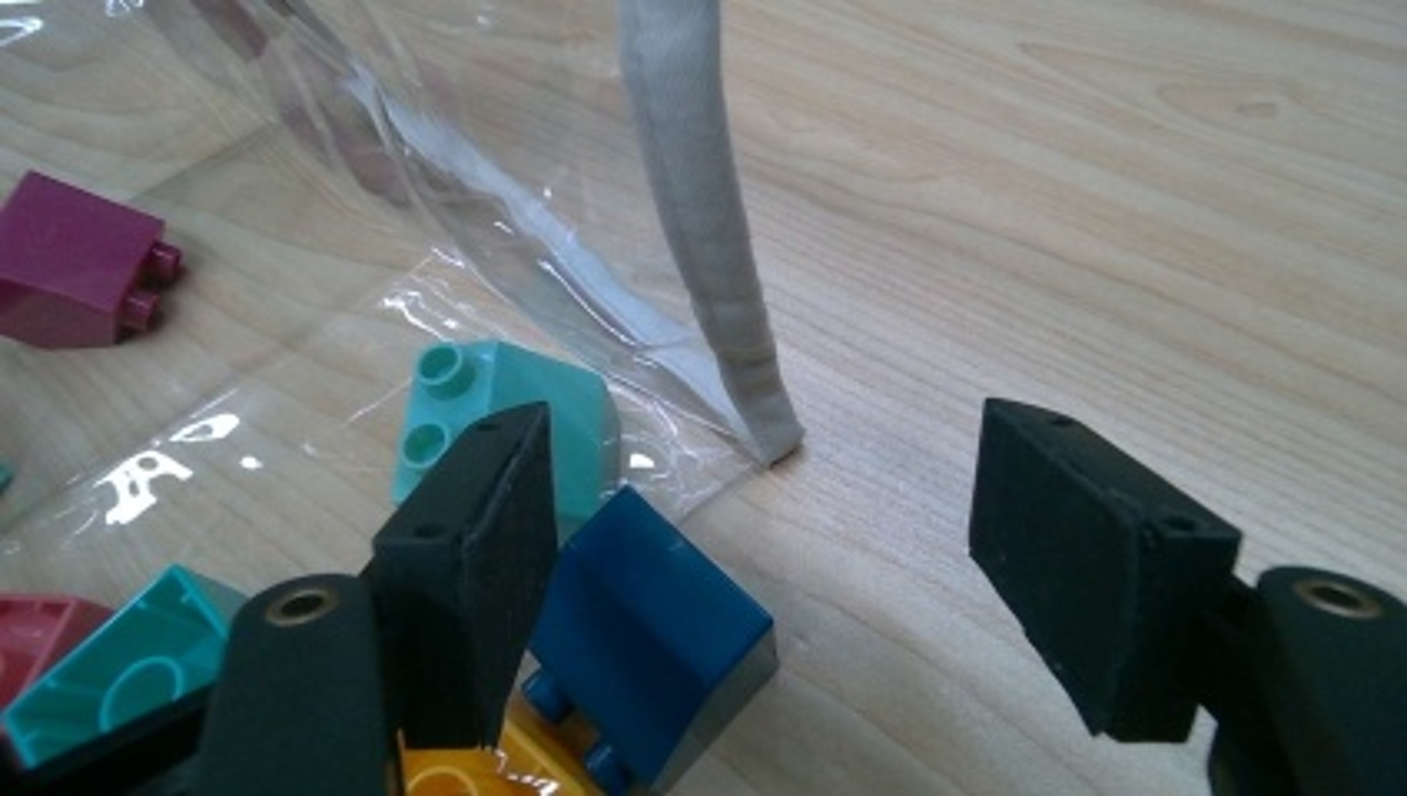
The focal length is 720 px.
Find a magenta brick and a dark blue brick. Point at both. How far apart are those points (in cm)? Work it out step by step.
Magenta brick: at (74, 263), depth ≈ 17.4 cm
Dark blue brick: at (655, 638), depth ≈ 10.1 cm
Gap across the image ≈ 16.0 cm
Depth gap = 17.4 − 10.1 = 7.3 cm
Distance = √(gap across the image² + depth gap²) = √(16.0² + 7.3²) = 17.6 cm
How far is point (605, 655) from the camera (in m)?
0.105
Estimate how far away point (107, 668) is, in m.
0.119
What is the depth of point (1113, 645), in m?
0.069
